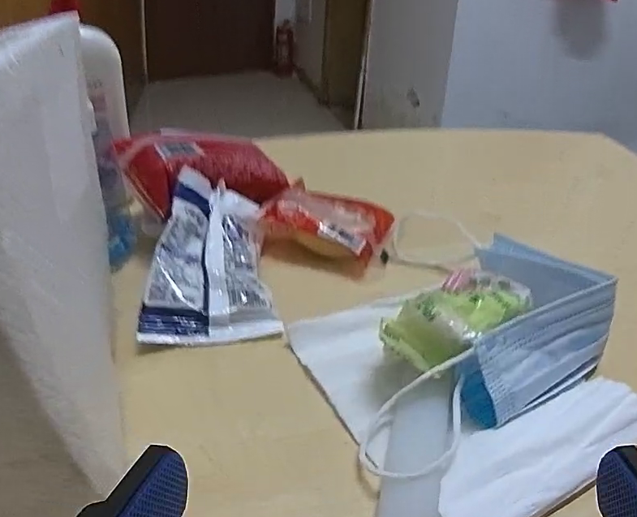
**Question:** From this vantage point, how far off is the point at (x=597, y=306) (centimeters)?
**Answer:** It's roughly 21.4 centimeters from the lens.

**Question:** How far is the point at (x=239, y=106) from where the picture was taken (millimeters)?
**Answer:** Its depth is about 3112 millimeters.

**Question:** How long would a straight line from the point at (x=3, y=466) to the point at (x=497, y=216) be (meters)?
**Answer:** About 0.355 meters, straight-line.

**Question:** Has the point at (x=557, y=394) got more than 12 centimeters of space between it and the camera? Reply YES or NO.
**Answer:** YES

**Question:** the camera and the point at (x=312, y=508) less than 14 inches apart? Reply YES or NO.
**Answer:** YES

